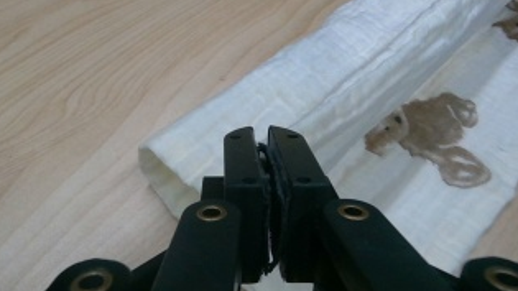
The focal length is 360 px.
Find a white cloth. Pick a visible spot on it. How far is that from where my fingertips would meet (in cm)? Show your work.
Where the fingertips would meet: at (267, 169), depth ≈ 11.2 cm
White cloth: at (388, 53), depth ≈ 18.2 cm
Ahead = object depth - fingertip depth = 18.2 - 11.2 = 7.0 cm
Right of the fingertips ≈ 6.9 cm
Down from the fingertips ≈ -5.8 cm
Distance = √(ahead² + right² + down²) = √(7.0² + 6.9² + (-5.8)²) = 11.4 cm
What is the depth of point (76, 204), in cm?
17.8
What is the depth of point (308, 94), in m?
0.169
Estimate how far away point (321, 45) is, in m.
0.186
